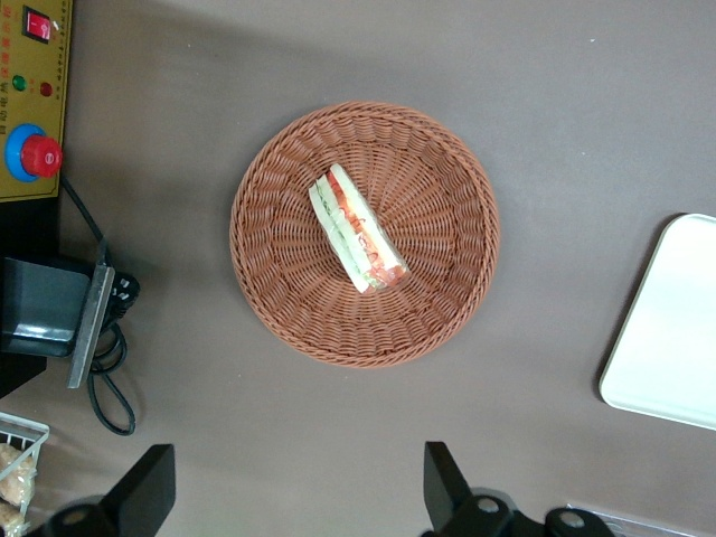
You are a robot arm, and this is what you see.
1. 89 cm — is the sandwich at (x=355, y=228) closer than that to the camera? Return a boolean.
True
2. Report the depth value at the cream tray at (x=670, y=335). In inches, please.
Approx. 21.8 in
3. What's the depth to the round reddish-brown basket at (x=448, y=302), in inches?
Approx. 20.3 in
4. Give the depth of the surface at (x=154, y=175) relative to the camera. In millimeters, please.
Approx. 510 mm
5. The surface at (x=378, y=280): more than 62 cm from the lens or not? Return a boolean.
False
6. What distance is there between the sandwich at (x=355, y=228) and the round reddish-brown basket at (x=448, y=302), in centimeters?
Approx. 16.0 cm
